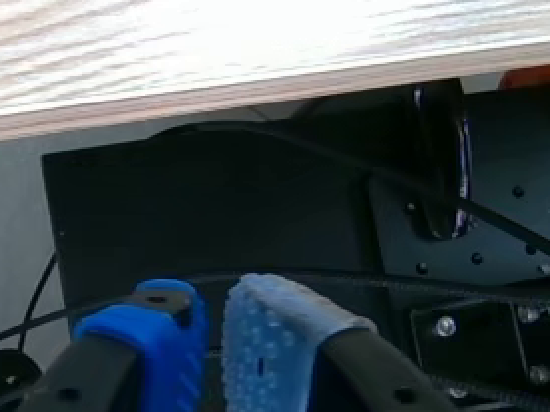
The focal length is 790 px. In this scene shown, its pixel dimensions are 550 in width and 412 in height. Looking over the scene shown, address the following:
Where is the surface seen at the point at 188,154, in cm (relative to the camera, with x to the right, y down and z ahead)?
(-4.3, -2.5, 38.4)

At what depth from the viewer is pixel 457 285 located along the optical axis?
0.39 metres

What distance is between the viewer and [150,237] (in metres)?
0.37

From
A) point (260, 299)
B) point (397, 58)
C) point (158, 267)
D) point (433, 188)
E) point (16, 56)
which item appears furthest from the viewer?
point (433, 188)

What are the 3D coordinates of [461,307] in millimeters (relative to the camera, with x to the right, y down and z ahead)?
(88, 49, 390)

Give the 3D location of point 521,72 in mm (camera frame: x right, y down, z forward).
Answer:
(127, -69, 443)

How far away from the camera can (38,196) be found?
2.661 feet

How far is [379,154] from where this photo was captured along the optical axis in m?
0.41

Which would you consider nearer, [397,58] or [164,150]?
[397,58]

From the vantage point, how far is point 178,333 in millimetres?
110

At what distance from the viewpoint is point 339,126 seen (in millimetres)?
404

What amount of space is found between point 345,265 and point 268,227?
1.67 inches

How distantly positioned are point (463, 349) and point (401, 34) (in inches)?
9.78

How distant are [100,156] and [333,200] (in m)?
0.12

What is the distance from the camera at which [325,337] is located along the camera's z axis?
10.3 cm

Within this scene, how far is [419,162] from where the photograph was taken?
40.1 cm

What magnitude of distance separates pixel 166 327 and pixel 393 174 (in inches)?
11.77

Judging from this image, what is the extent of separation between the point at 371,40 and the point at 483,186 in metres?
0.26

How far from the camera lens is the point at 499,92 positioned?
426 mm

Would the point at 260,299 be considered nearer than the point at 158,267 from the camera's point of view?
Yes

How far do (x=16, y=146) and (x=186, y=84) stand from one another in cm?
70.8

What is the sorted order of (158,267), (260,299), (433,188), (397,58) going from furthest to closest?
(433,188), (158,267), (397,58), (260,299)

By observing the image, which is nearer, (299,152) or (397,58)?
(397,58)
